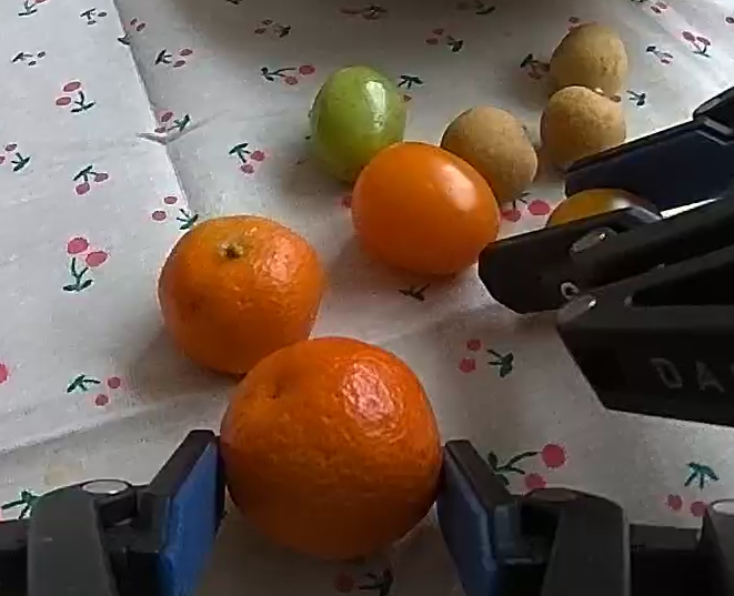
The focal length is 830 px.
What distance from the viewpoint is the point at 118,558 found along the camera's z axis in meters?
0.100

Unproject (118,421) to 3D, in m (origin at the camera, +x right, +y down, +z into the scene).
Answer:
(-0.057, 0.029, 0.184)

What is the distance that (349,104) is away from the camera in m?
0.223

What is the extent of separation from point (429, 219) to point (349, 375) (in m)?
0.066

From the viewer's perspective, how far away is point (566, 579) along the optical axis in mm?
83

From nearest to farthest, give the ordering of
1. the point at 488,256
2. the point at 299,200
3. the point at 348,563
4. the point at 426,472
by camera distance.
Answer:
the point at 426,472
the point at 348,563
the point at 488,256
the point at 299,200

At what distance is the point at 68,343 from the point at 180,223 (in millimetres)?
48

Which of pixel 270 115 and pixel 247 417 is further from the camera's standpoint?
pixel 270 115

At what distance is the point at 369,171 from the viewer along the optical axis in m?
0.203

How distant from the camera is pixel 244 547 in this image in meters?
0.165

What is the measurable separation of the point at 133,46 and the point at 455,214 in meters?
0.152

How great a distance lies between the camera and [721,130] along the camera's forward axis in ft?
0.552

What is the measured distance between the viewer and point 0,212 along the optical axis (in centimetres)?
22.8

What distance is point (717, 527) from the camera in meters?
0.090

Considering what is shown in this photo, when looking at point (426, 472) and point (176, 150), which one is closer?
point (426, 472)

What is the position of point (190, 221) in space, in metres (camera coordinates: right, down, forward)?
(-0.049, -0.021, 0.228)

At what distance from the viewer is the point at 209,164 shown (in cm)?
23.9

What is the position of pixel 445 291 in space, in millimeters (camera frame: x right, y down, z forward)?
(20, -2, 209)

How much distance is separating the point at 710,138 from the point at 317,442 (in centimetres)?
10.8

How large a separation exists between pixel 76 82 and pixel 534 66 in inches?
6.26

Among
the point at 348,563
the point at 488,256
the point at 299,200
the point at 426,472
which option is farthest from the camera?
the point at 299,200

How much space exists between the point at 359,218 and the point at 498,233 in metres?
0.035
